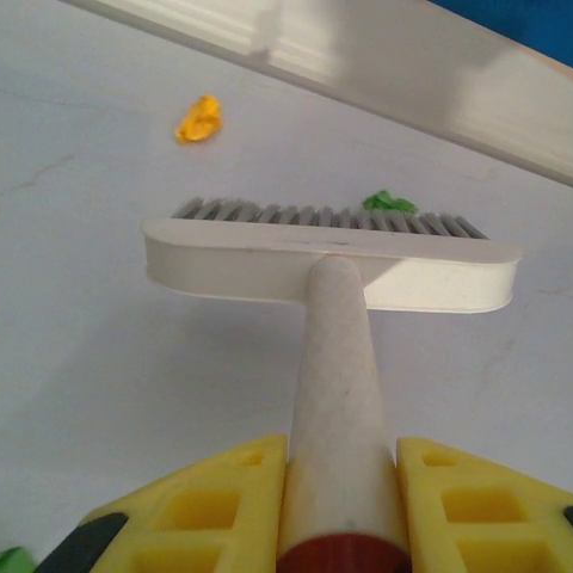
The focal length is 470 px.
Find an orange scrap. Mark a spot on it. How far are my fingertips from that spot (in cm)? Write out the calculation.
Where the fingertips would meet: pixel (346, 460), depth ≈ 9.4 cm
Orange scrap: pixel (199, 121), depth ≈ 41.4 cm
Ahead = object depth - fingertip depth = 41.4 - 9.4 = 32.0 cm
Right of the fingertips ≈ -12.4 cm
Down from the fingertips ≈ -18.1 cm
Straight-line distance = √(ahead² + right² + down²) = √(32.0² + (-12.4)² + (-18.1)²) = 38.8 cm
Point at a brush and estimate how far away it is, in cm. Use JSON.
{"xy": [332, 269], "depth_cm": 16.4}
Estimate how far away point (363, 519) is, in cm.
7.1
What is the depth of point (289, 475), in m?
0.085
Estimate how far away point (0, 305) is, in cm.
26.8
